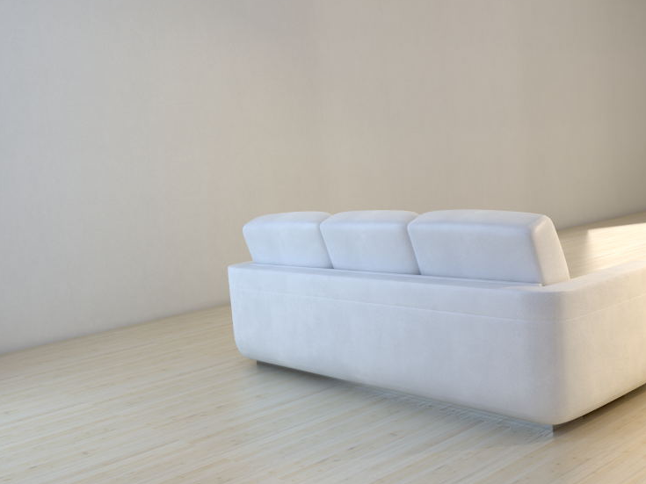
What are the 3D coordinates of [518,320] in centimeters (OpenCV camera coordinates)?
(74, 29, 294)

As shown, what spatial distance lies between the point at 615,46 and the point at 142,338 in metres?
8.13

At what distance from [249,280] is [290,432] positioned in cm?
115

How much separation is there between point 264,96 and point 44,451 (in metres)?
4.09

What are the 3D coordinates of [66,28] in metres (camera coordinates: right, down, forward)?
(-1.81, -1.51, 5.51)

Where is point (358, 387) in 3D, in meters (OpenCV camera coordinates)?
(0.17, 0.71, 3.80)

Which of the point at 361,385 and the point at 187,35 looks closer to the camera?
the point at 361,385

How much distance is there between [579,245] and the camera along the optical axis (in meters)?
8.22

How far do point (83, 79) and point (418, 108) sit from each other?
143 inches

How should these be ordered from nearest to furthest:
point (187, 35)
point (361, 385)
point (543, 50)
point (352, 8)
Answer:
point (361, 385), point (187, 35), point (352, 8), point (543, 50)

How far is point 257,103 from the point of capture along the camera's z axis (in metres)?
6.65

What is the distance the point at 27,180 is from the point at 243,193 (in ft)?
5.96

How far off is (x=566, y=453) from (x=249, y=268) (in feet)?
6.57

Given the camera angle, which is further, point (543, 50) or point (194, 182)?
point (543, 50)

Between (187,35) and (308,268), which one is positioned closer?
(308,268)

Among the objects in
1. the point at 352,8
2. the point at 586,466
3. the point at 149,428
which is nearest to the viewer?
the point at 586,466

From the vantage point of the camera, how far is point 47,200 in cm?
545

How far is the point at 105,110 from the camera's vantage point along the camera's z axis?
5725 millimetres

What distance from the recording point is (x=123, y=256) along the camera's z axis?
5.84 metres

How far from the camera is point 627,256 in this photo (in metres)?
7.18

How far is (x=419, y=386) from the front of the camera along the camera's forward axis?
337cm

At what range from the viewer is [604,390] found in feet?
9.93

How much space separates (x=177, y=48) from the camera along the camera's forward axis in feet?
20.1
